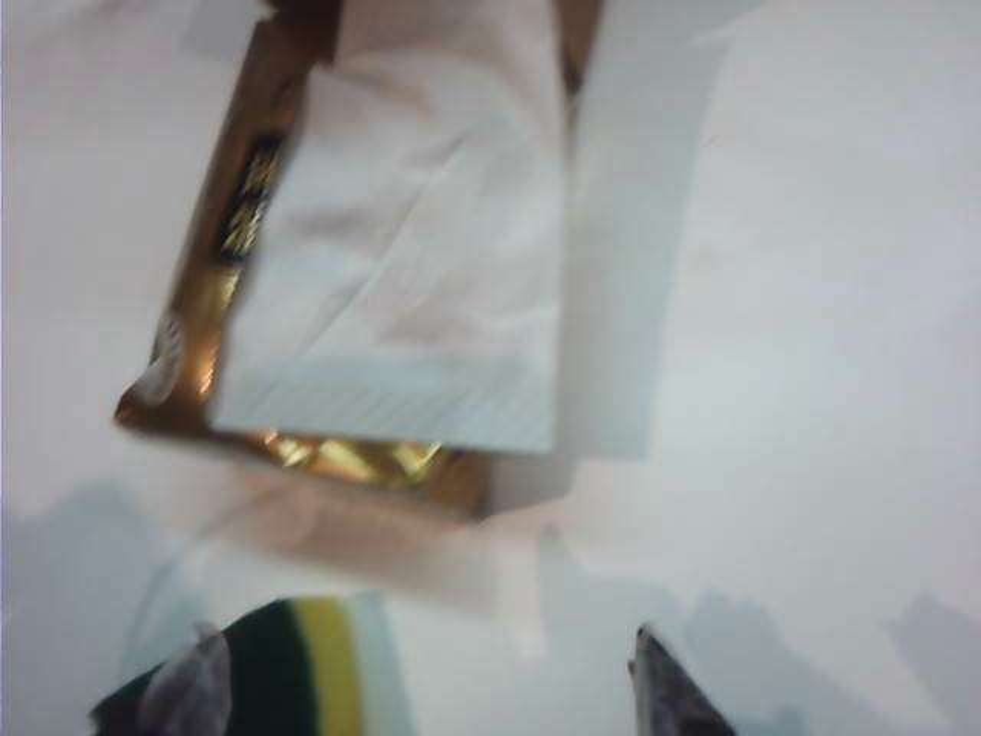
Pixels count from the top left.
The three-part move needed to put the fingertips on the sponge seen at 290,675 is 4.7 centimetres to the left, 8.3 centimetres down and 5.1 centimetres forward.
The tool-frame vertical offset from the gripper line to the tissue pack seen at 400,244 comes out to 1.7 centimetres up.
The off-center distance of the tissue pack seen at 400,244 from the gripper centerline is 1.8 centimetres to the left.
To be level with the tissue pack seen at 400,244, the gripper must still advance 10.0 centimetres.
